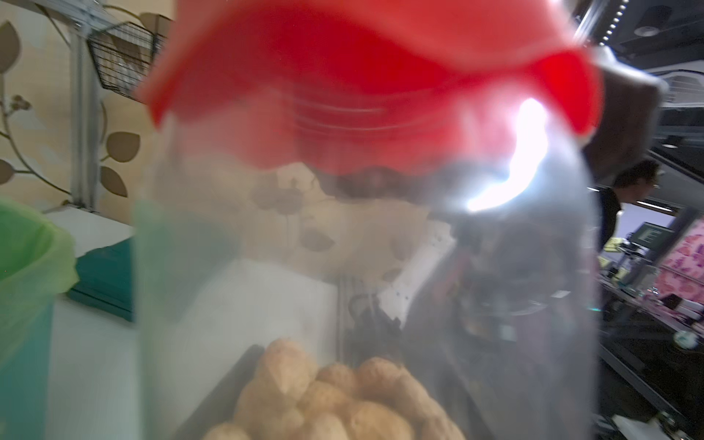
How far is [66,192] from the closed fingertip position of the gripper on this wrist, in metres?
0.891

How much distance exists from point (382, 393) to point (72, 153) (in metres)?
0.873

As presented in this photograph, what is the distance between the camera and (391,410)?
65mm

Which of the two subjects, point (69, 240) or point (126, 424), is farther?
point (126, 424)

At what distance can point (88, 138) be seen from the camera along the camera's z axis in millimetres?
604

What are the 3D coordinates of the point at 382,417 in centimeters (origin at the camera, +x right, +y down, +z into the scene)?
(1.1, 6.3, 8.3)

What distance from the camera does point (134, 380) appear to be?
0.353m

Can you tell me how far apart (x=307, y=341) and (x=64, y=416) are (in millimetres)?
382

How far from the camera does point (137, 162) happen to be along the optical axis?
25.71 inches

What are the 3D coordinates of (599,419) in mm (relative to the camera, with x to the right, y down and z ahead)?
(637, 480, 626)

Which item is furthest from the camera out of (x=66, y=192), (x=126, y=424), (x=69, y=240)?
(x=66, y=192)

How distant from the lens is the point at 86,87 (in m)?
0.565

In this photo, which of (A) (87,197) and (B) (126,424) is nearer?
(B) (126,424)

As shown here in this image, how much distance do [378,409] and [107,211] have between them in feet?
3.059

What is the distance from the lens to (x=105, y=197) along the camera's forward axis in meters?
0.681

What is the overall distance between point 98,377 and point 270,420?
1.398 feet

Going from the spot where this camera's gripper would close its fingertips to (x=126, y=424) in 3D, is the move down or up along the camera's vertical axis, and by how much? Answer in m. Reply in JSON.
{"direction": "down", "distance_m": 0.195}

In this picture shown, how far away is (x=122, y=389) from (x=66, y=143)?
579mm

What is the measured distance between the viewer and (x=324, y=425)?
0.078m

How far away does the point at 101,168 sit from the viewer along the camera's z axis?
0.655 m

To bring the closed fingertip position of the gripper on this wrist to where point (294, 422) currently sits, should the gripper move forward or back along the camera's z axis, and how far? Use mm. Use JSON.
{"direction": "back", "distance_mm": 36}

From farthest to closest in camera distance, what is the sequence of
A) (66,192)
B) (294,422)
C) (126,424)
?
(66,192), (126,424), (294,422)

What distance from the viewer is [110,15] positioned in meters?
0.533

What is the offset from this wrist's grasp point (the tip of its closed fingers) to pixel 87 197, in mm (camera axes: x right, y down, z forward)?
(-692, -104, 548)

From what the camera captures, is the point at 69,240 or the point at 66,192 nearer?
the point at 69,240

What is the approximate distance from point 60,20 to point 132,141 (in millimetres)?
235

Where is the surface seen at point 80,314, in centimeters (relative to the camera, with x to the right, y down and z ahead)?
(-44.1, 14.5, 39.9)
